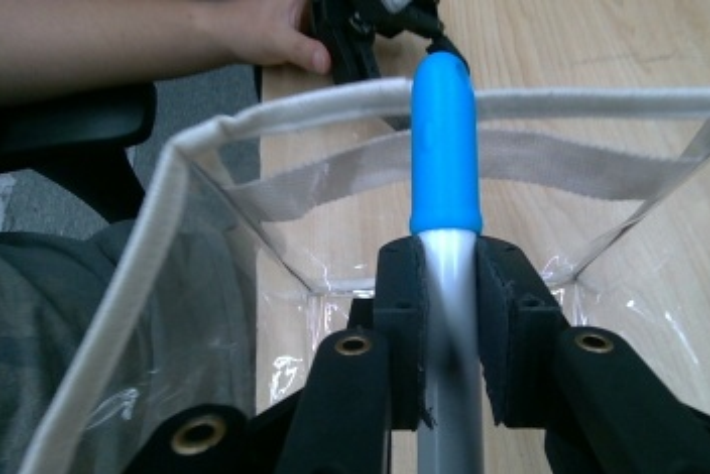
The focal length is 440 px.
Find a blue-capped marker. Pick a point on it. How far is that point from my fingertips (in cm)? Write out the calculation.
Where the fingertips would meet: at (443, 267), depth ≈ 11.2 cm
Blue-capped marker: at (446, 200), depth ≈ 11.5 cm
Forward = object depth - fingertip depth = 11.5 - 11.2 = 0.3 cm
Right of the fingertips ≈ 0.1 cm
Down from the fingertips ≈ -1.7 cm
Distance = √(forward² + right² + down²) = √(0.3² + 0.1² + (-1.7)²) = 1.7 cm
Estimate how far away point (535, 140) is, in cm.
18.4
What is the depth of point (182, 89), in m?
1.22
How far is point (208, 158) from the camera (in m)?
0.14
